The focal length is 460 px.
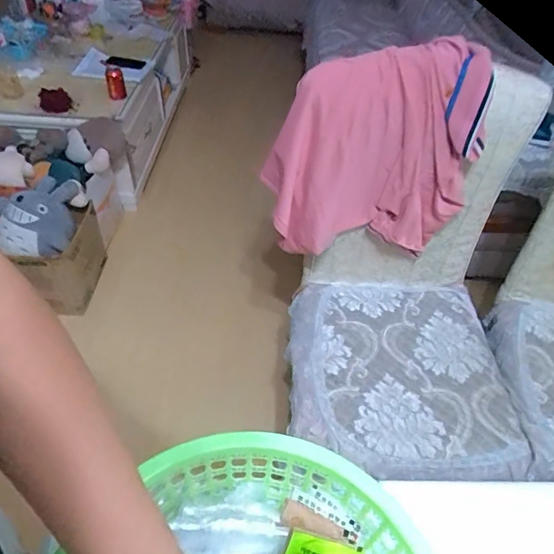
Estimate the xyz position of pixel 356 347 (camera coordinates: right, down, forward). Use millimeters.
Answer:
(177, 156, 1022)

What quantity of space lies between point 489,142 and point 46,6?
82.52 inches

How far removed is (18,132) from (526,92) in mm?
1642

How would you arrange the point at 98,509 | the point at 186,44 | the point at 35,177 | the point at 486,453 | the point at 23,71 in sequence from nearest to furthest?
the point at 98,509 → the point at 486,453 → the point at 35,177 → the point at 23,71 → the point at 186,44

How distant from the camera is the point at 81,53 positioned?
1.93 metres

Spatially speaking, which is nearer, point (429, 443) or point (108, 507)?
point (108, 507)

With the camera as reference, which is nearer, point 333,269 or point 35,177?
point 333,269

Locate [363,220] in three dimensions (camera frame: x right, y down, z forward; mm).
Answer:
(182, -120, 970)

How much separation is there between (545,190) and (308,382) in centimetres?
99.1

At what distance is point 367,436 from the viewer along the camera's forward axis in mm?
880

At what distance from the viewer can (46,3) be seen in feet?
6.83

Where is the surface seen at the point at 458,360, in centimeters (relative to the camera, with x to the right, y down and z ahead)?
(39.5, 18.2, 100.3)

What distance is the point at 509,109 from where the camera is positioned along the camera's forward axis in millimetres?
860

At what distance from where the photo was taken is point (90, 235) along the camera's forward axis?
167.2cm

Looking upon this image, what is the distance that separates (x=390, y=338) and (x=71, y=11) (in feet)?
6.77

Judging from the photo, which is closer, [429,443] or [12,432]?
[12,432]

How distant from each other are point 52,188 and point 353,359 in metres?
1.11

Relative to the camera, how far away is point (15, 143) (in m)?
1.69

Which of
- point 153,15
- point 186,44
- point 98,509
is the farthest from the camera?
point 186,44

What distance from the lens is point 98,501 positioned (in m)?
0.30

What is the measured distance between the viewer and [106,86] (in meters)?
1.73

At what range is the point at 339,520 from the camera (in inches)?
17.28

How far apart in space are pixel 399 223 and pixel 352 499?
71.0cm
